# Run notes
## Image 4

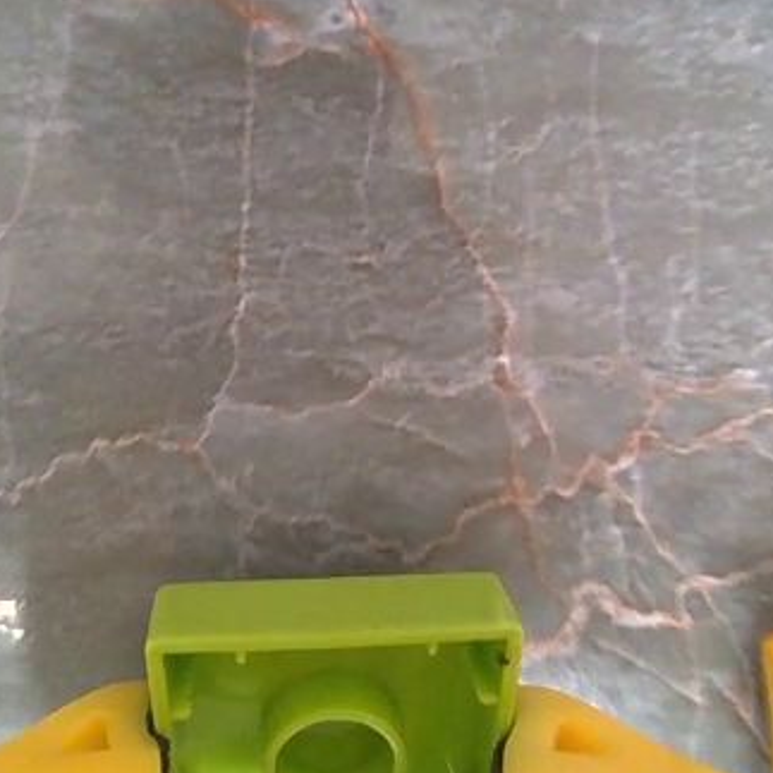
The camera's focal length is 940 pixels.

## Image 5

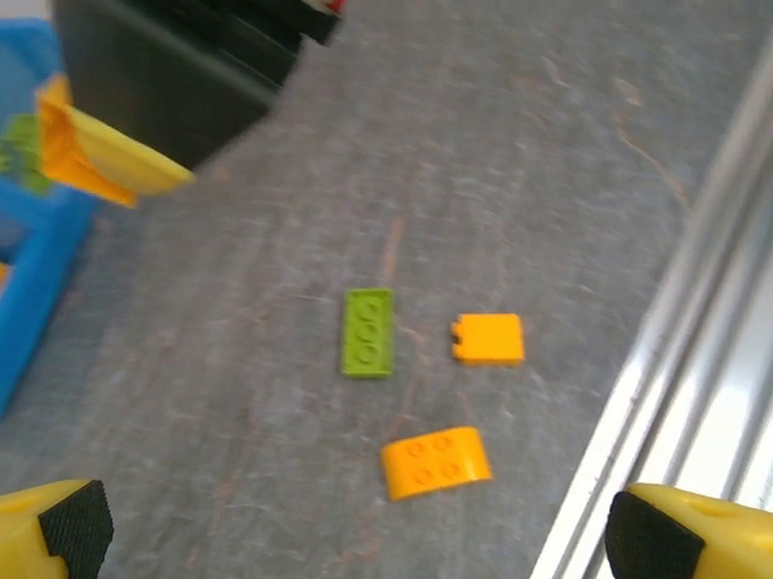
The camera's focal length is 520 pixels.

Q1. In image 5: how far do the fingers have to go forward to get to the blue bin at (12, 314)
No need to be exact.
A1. about 10 inches

